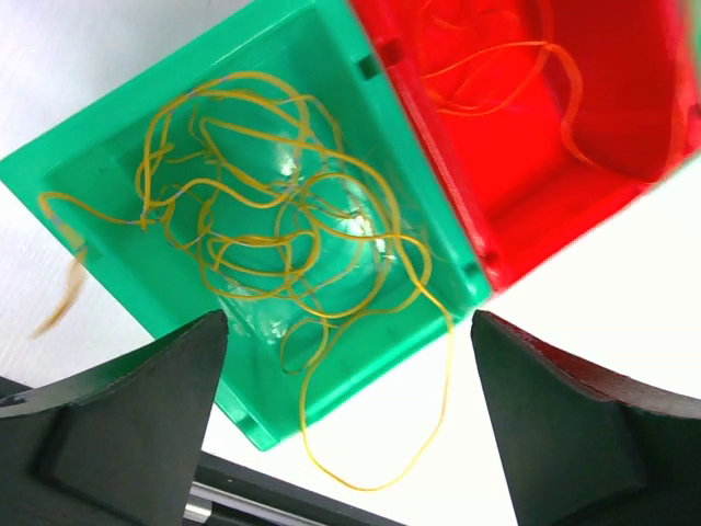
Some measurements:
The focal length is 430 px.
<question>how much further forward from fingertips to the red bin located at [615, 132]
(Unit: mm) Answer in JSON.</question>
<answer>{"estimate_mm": 123}</answer>
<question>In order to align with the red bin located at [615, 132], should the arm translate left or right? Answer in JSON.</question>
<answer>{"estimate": "right"}</answer>
